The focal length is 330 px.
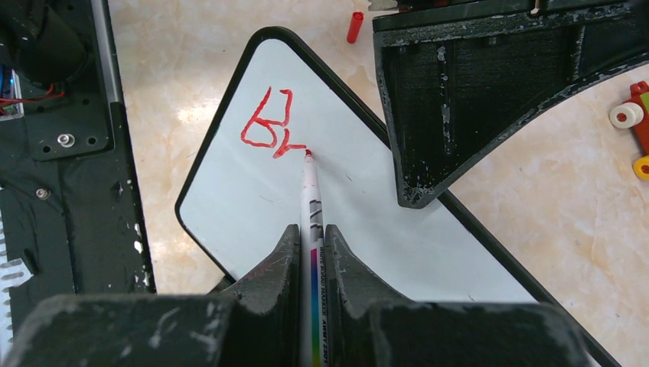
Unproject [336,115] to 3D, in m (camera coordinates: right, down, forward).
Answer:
(0.006, -0.036, 0.168)

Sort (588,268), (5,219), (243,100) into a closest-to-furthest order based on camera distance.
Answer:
(243,100) → (5,219) → (588,268)

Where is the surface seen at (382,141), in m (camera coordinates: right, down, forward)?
(0.028, -0.021, 0.161)

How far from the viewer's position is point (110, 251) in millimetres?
309

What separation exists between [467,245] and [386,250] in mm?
46

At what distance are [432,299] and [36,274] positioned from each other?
1.118ft

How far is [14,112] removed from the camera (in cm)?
31.4

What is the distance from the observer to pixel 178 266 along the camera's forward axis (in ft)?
1.036

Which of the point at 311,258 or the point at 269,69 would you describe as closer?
the point at 311,258

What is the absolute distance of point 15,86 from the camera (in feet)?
1.032

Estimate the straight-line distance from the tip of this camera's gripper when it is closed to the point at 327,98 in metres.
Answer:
0.067

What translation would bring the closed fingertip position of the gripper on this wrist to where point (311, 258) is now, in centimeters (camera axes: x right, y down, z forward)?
(-0.1, 0.5, -3.5)

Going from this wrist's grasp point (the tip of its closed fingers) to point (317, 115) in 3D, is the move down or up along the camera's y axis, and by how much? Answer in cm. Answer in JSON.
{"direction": "up", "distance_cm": 5.8}

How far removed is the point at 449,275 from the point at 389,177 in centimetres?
6.3

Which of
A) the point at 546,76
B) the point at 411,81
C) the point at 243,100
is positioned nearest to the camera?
the point at 546,76

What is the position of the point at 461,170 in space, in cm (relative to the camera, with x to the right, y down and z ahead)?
(5.7, -0.7, 13.7)

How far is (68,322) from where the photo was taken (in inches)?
1.29

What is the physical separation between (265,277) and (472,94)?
92mm

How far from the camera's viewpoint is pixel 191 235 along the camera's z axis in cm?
29.6

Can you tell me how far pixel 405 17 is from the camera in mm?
108

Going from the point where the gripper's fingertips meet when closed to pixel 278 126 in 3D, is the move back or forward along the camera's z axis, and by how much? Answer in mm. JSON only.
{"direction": "forward", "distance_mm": 42}

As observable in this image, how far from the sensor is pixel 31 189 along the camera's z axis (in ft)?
1.003

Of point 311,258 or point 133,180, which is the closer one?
point 311,258

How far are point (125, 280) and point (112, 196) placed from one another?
0.081 m

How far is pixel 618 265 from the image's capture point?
360 millimetres

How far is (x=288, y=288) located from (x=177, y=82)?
1.075 ft
